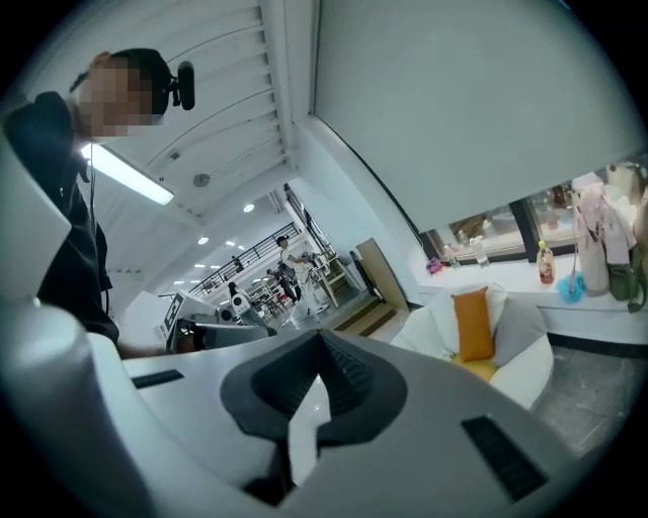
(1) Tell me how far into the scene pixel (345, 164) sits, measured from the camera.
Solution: 145.6 centimetres
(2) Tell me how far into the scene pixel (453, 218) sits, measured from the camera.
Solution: 88.9 centimetres
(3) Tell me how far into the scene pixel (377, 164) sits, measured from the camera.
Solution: 128.0 centimetres
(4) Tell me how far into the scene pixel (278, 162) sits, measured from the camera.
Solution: 246.8 centimetres
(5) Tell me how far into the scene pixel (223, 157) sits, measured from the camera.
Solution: 164.8 centimetres
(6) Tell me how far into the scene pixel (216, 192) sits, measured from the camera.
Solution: 218.4 centimetres
